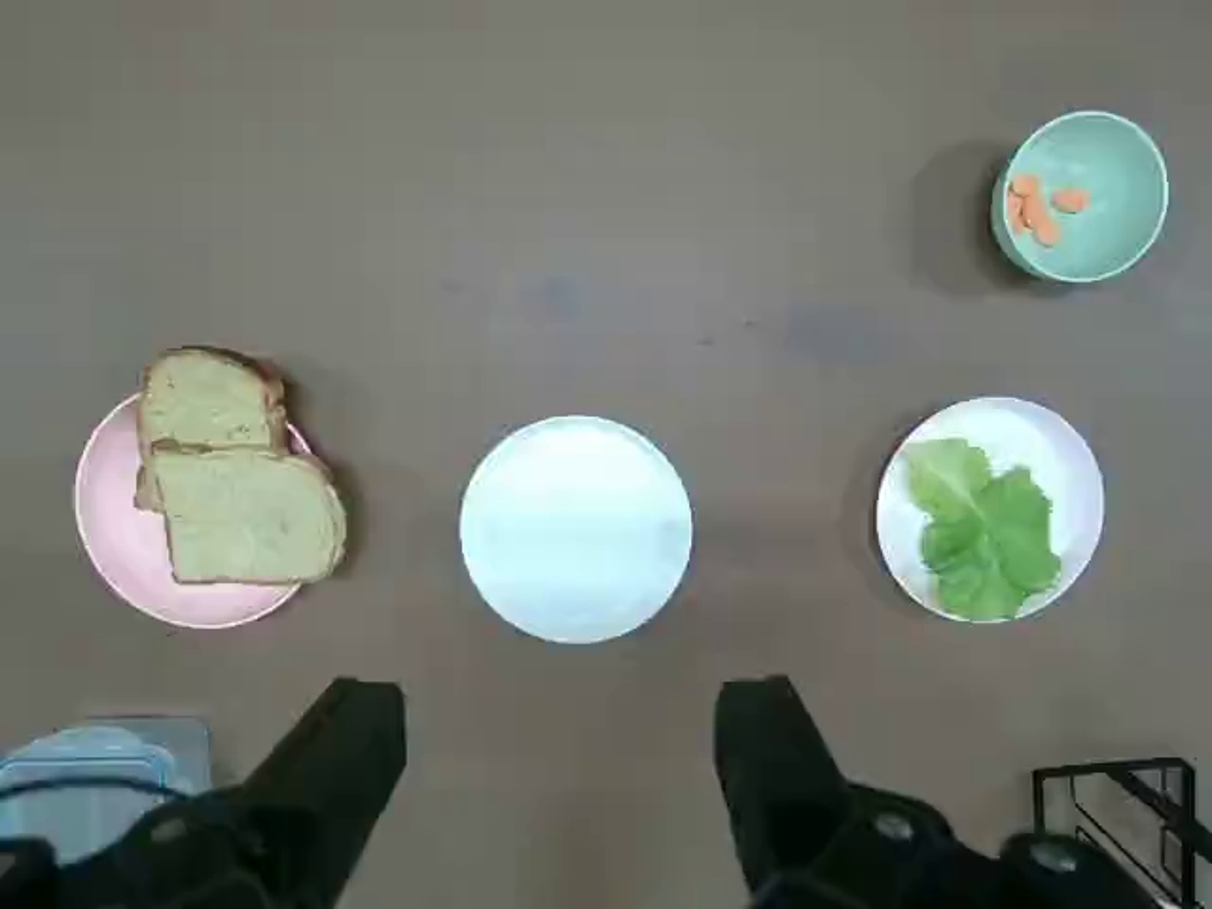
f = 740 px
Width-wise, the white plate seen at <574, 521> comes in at 184 millimeters.
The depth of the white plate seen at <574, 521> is 583 millimeters.
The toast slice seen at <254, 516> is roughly 141 millimeters across.
